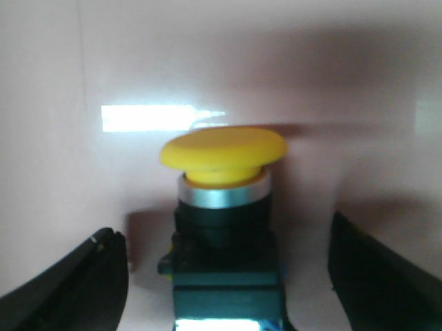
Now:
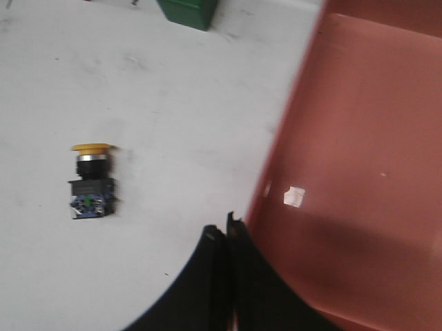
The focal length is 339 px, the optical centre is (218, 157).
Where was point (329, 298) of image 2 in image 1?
out of view
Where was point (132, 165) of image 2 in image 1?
out of view
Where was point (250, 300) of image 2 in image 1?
on the gripper
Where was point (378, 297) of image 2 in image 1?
out of view
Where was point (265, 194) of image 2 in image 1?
out of view
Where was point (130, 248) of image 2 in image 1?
out of view
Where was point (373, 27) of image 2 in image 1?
out of view
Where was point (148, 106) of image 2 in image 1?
out of view
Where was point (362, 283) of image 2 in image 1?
out of view
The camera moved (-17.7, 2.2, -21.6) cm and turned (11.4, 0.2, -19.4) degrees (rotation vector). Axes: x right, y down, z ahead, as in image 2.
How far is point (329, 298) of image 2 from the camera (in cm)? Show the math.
In image 1: out of view, so can't triangulate
Estimated depth ≈ 33.8 cm
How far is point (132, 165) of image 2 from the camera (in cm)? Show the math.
In image 1: out of view, so can't triangulate
Estimated depth ≈ 37.3 cm
